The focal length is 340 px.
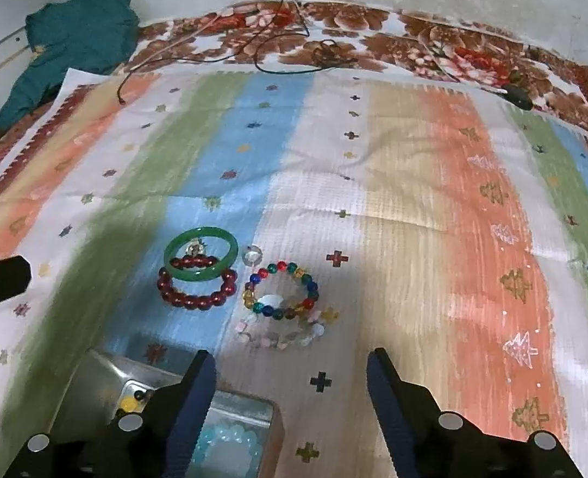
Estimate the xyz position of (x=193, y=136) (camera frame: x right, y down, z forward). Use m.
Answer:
(-0.148, -0.156, 0.466)

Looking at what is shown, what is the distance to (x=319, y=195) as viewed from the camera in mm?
362

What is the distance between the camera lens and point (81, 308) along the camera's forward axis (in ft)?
0.91

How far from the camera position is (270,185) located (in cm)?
37.8

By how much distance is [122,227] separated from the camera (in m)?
0.35

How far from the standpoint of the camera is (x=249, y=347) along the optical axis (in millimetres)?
259

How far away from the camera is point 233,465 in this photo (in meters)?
0.19

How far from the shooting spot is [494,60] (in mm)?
623

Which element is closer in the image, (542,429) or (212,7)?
(542,429)

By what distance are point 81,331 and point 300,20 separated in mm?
869

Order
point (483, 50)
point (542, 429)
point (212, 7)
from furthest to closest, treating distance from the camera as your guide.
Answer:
point (212, 7) > point (483, 50) > point (542, 429)

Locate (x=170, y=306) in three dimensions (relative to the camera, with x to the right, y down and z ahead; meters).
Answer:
(-0.113, 0.059, 0.287)

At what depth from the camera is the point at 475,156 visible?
1.375ft

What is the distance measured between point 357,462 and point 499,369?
0.15m

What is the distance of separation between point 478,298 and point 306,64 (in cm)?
57.1

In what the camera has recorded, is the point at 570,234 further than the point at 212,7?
No

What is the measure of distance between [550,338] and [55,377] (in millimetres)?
471

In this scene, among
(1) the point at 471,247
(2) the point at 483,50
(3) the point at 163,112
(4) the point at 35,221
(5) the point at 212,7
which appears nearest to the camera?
(1) the point at 471,247

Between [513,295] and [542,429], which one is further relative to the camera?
[513,295]

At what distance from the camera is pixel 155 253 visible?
0.33m

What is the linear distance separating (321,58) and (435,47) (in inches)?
11.12

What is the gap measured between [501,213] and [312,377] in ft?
0.97

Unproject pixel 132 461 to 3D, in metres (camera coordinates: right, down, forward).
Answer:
(-0.037, 0.049, 0.056)
